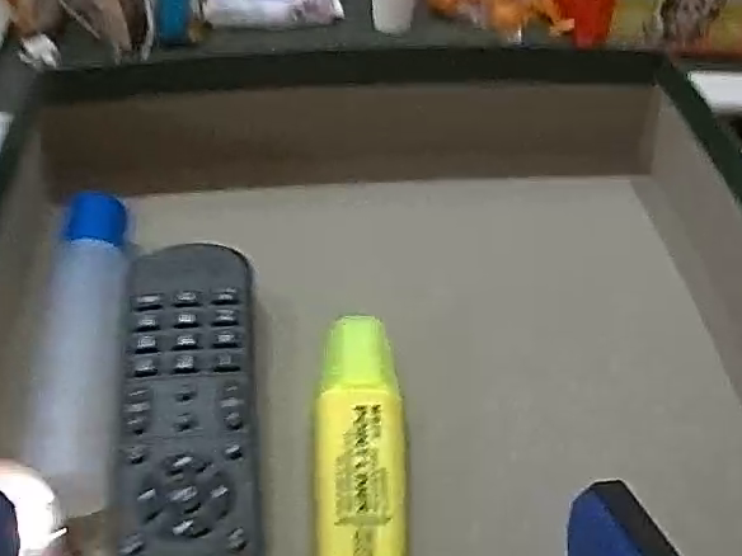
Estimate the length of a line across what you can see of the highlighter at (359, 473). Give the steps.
True size ≈ 2.7 cm
Endpoints: (313, 473), (408, 473)
Size in pixels = 408 - 313 = 95 px
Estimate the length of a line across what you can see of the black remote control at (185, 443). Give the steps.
True size ≈ 4.2 cm
Endpoints: (117, 443), (258, 443)
Size in pixels = 258 - 117 = 141 px
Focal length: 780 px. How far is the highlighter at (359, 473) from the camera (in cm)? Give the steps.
Distance from the camera = focal length · true size / size in pixels = 780 · 2.7 / 95 = 22.2 cm
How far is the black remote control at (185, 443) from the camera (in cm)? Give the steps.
Distance from the camera = focal length · true size / size in pixels = 780 · 4.2 / 141 = 23.2 cm
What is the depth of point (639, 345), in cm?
26.3
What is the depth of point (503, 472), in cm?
23.0
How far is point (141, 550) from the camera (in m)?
0.203
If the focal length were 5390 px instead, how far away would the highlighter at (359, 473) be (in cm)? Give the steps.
Distance from the camera = focal length · true size / size in pixels = 5390 · 2.7 / 95 = 153.2 cm
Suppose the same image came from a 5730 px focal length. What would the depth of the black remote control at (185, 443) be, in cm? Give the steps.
Distance from the camera = focal length · true size / size in pixels = 5730 · 4.2 / 141 = 170.7 cm
